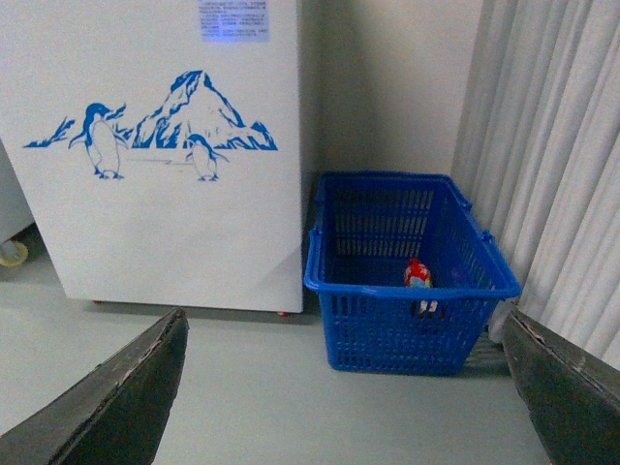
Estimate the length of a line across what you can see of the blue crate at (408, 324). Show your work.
Physical size ≈ 32.8 cm
Edges: (306, 268), (515, 279)
Size in the image = sqrt((515 - 306)^2 + (279 - 268)^2) = 209 px
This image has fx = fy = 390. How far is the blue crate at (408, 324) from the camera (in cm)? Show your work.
Distance = focal length * physical size / size in the image = 390 * 32.8 / 209 = 61.2 cm
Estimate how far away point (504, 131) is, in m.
0.750
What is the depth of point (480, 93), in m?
0.862
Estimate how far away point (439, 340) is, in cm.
69.2
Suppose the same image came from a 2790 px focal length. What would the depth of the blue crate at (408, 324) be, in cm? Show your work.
Distance = focal length * physical size / size in the image = 2790 * 32.8 / 209 = 437.9 cm
